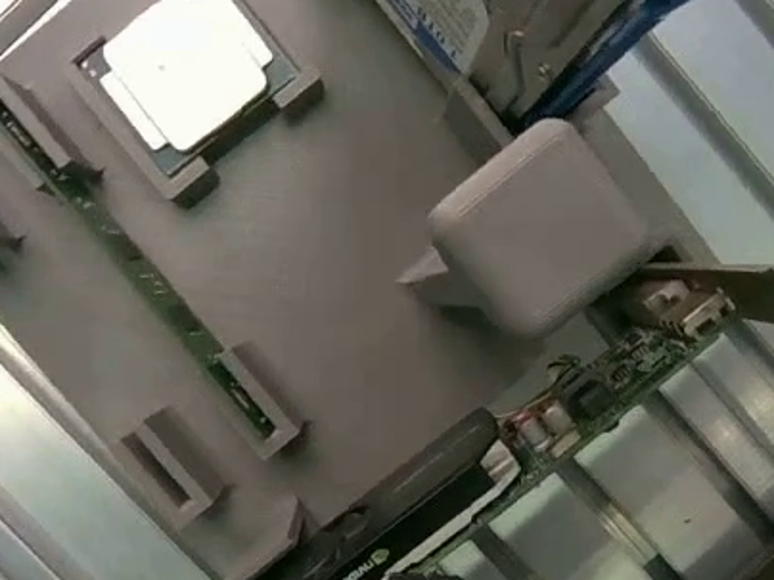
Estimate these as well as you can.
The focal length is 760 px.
Measure how far the gpu @ (x=389, y=546) and the grey block @ (x=535, y=226) are from each other. Tell me briefly.
roughly 101 mm
Quick check: the grey block @ (x=535, y=226) wider than 44 mm? Yes or no?
no
Which object has the greater depth, the memory stick @ (x=148, y=270) or the gpu @ (x=389, y=546)? Tell me briefly.
Probably the memory stick.
How far would I have to move to get from the square silver processor chip @ (x=196, y=64) to the memory stick @ (x=148, y=270) in a straight line? Tell me briefly.
~68 mm
Is it the grey block @ (x=535, y=226) or the tray @ (x=338, y=356) that's farther from the camera? Tell me briefly.
the tray
